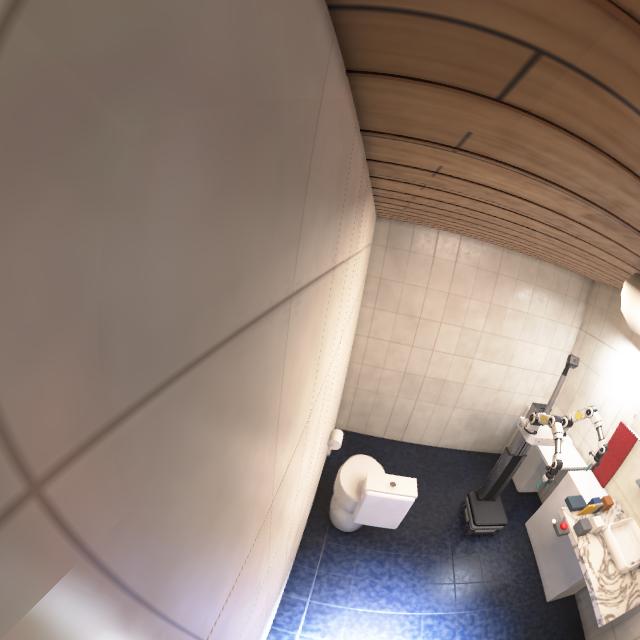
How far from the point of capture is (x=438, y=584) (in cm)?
145.8

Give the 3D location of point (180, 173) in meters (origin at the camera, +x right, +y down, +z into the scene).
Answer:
(-0.050, -0.053, 0.084)

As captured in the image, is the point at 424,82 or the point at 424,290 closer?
the point at 424,82

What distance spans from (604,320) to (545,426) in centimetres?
157.7

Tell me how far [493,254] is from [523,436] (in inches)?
70.98

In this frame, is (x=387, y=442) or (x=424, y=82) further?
(x=387, y=442)

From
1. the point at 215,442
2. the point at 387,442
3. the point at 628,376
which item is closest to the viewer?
the point at 215,442

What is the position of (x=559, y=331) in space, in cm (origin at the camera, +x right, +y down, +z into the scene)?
(285.1, 13.7, 251.3)

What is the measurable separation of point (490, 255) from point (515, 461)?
2.047m

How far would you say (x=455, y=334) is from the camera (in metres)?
2.824

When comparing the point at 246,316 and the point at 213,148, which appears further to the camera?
the point at 246,316

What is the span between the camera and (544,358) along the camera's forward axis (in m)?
2.642

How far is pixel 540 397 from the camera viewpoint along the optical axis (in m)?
2.774

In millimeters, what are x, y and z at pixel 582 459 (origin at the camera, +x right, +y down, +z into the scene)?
(2726, 1449, 1760)

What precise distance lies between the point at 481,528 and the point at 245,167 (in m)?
3.098

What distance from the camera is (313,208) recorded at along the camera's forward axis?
276 millimetres

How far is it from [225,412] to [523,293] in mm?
3300

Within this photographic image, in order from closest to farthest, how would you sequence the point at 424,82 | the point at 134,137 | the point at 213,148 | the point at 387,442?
1. the point at 134,137
2. the point at 213,148
3. the point at 424,82
4. the point at 387,442

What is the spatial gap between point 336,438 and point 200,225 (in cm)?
201.1

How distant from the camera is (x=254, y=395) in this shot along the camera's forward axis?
21.7cm

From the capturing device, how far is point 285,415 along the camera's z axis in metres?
0.350

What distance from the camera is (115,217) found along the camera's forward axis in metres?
0.062

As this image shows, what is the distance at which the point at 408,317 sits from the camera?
2887 millimetres
